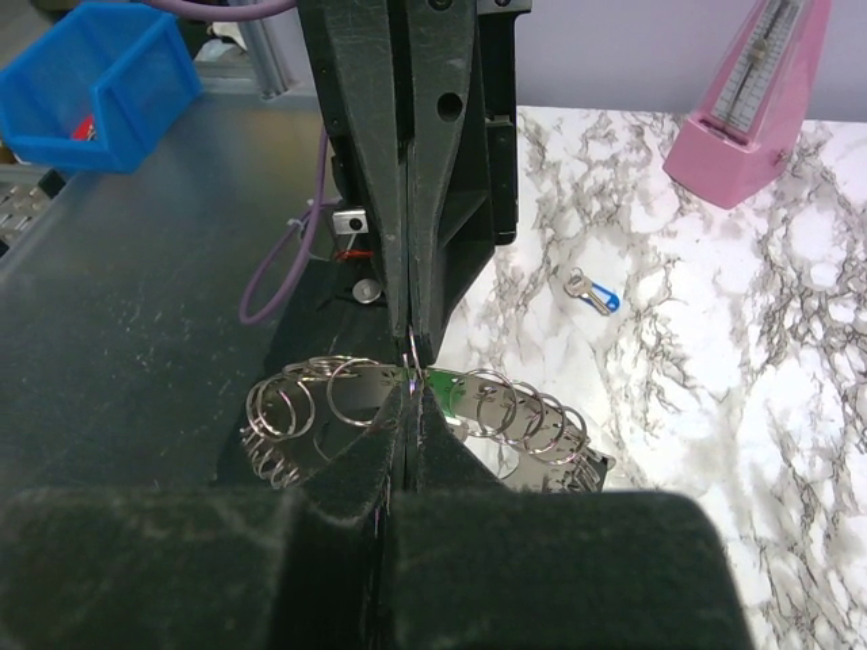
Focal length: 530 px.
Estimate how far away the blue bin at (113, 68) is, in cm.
68.7
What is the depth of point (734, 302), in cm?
49.3
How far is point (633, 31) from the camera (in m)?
0.62
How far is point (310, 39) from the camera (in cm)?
18.4
